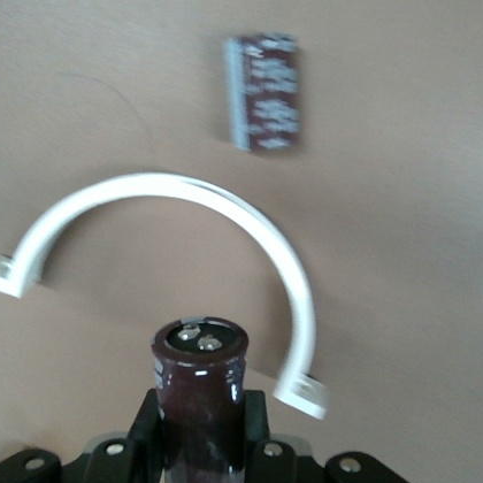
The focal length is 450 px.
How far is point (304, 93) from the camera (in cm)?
21.2
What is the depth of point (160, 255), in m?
0.244
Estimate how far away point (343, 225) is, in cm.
23.1
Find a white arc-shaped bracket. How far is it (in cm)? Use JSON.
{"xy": [10, 275], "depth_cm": 22.8}
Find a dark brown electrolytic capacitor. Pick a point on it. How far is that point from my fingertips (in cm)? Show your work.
Where the fingertips would meet: pixel (204, 431), depth ≈ 16.4 cm
Dark brown electrolytic capacitor: pixel (199, 352), depth ≈ 13.2 cm
Forward = object depth - fingertip depth = 13.2 - 16.4 = -3.2 cm
Right of the fingertips ≈ 0.1 cm
Down from the fingertips ≈ -3.6 cm
Total distance = sqrt(forward^2 + right^2 + down^2) = sqrt((-3.2)^2 + 0.1^2 + (-3.6)^2) = 4.8 cm
